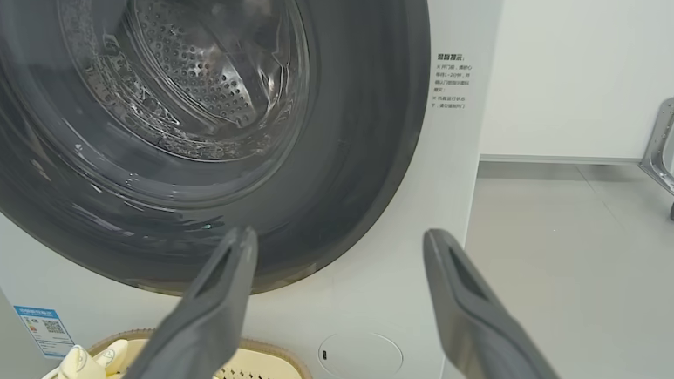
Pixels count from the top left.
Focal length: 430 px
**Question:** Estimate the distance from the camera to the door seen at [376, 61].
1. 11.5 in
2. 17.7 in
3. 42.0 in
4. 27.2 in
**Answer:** 1

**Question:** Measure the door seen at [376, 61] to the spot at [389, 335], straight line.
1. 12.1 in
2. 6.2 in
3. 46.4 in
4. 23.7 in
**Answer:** 1

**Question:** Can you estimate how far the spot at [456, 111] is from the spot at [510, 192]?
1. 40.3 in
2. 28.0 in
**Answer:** 2

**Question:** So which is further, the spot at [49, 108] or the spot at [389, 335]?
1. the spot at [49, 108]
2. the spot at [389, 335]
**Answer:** 2

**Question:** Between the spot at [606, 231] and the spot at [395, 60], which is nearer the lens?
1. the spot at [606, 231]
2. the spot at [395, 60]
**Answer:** 2

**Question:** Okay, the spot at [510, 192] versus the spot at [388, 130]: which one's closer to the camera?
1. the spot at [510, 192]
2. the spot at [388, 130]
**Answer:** 2

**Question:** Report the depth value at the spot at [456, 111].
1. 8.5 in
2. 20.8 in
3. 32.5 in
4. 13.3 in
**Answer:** 4

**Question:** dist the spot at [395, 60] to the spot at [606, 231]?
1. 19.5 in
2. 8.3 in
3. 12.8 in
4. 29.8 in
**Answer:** 4

